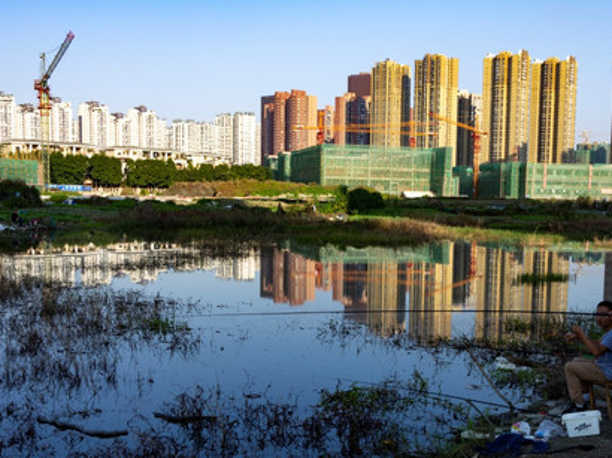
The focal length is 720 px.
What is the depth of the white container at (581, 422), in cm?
704.3
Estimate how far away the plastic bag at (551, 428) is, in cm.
728.1
